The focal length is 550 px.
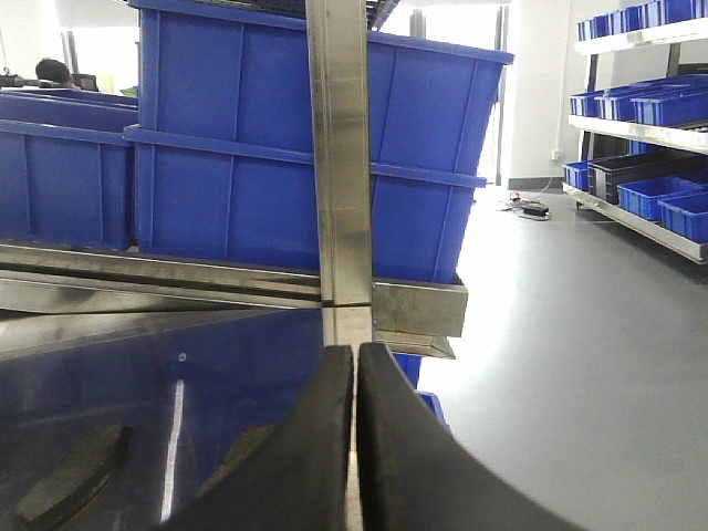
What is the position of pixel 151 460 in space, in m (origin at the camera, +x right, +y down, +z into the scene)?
(-0.146, 0.154, 0.399)

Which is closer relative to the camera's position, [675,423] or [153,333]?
[153,333]

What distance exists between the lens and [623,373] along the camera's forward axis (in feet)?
7.29

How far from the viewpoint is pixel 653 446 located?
1.79 metres

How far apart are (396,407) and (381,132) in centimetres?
63.7

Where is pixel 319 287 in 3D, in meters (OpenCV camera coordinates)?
(-0.044, 0.051, 0.712)

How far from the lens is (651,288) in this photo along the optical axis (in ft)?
10.02

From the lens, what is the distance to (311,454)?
7.7cm

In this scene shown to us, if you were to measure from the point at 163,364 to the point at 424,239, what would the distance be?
37.6 cm

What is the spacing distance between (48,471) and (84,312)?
31.0cm

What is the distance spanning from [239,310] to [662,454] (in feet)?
5.45

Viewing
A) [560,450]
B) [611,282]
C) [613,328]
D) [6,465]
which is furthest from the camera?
[611,282]

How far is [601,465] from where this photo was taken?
5.609 feet

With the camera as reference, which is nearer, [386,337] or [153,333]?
[153,333]

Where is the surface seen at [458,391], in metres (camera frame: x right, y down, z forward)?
(0.411, 0.556, 2.126)

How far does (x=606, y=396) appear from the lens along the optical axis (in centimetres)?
207.1

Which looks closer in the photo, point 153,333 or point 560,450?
point 153,333

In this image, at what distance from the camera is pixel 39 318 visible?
2.167 feet

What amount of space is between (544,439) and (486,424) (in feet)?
0.64

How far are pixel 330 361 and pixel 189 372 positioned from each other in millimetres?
449

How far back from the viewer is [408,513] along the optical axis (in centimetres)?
6.1

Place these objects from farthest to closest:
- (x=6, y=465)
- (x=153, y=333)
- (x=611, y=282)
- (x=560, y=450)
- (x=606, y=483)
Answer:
1. (x=611, y=282)
2. (x=560, y=450)
3. (x=606, y=483)
4. (x=153, y=333)
5. (x=6, y=465)

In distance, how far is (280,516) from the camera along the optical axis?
0.06m
